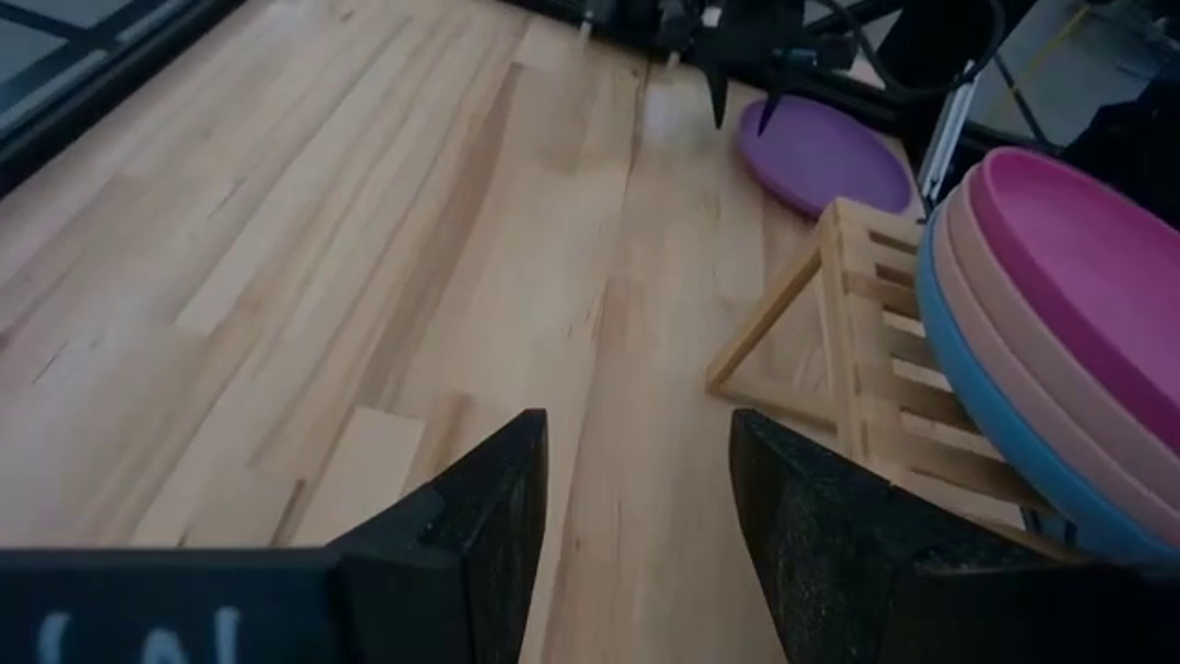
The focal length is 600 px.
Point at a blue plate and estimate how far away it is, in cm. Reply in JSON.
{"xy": [1116, 537], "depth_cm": 18.4}
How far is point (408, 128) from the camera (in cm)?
51.0
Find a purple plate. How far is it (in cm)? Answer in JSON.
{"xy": [817, 157], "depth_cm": 66.0}
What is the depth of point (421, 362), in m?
0.38
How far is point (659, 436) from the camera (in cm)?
39.5
